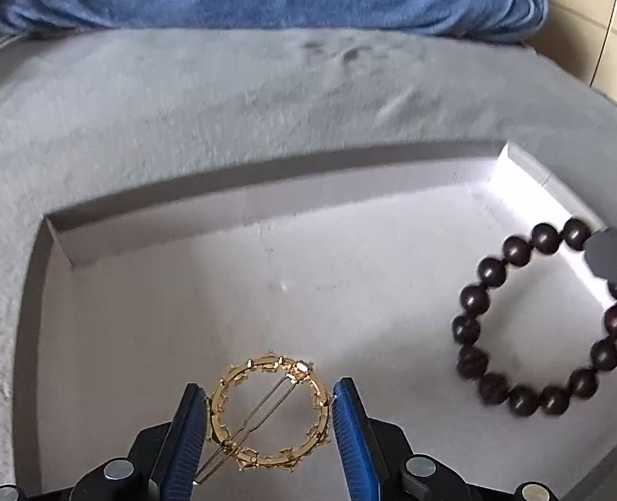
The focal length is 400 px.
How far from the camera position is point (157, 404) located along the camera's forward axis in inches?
5.21

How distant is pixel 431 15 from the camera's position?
0.709 m

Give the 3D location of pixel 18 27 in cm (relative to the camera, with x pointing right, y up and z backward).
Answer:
(-54.5, 46.5, -52.9)

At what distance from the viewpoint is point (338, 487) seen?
0.117 metres

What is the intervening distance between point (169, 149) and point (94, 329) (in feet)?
0.534

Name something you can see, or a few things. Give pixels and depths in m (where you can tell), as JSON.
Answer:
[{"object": "gold ring-shaped hair clip", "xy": [268, 419]}, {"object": "dark bead bracelet", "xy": [535, 322]}, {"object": "shallow white tray", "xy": [207, 271], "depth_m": 0.183}]

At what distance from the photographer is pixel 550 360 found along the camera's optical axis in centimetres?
16.1

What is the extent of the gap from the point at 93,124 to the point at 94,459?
291 millimetres

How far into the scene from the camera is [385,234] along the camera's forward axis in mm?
214

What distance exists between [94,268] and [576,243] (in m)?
0.220

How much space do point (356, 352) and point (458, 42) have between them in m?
0.819

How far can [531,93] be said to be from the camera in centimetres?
52.2

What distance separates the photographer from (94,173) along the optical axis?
0.247 metres

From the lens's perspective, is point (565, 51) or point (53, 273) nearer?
point (53, 273)

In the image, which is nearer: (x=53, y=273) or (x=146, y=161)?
(x=53, y=273)

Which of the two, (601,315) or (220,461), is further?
(601,315)

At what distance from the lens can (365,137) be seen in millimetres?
312

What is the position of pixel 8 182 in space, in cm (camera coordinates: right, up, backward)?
(-22.5, 6.0, -23.5)
